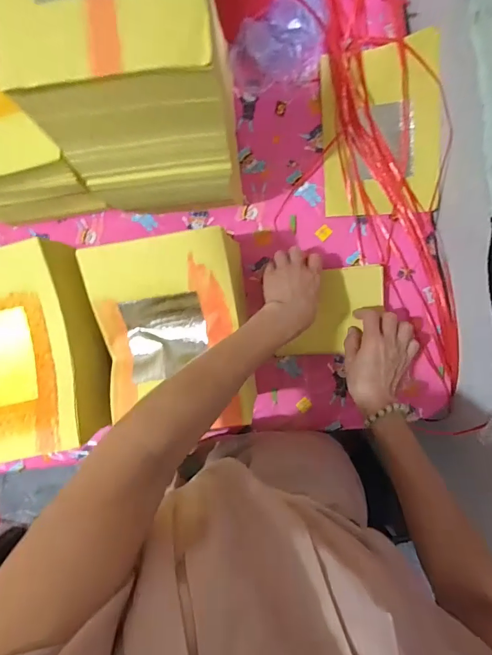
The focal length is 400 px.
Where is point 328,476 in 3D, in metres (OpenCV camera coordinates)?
(0.095, 0.171, 0.463)

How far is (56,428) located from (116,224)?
325 mm

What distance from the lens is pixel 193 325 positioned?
1.547 feet

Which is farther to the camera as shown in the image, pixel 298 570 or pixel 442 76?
pixel 442 76

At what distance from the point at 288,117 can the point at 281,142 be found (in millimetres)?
38

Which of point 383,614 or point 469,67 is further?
point 469,67

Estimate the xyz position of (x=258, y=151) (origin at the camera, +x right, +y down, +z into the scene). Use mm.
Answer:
(19, -264, 605)

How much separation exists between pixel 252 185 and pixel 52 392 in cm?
39.8

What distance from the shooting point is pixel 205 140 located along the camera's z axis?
15.65 inches

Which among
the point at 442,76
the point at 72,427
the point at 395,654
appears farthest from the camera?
the point at 442,76

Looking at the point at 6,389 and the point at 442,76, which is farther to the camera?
the point at 442,76

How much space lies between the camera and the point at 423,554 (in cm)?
41.2

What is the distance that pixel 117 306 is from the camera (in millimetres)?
457

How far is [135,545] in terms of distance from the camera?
246mm

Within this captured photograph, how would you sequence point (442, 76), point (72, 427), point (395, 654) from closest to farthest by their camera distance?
point (395, 654)
point (72, 427)
point (442, 76)

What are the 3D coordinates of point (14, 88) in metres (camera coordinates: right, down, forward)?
(-0.173, -0.179, 0.301)

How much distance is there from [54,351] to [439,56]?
616mm

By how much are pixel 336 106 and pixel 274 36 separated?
128 mm

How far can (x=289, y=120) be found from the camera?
1.976ft

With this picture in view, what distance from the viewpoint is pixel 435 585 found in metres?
0.40

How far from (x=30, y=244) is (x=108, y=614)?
1.184ft

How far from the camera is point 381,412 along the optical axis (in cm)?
47.6

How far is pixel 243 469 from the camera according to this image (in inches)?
13.47
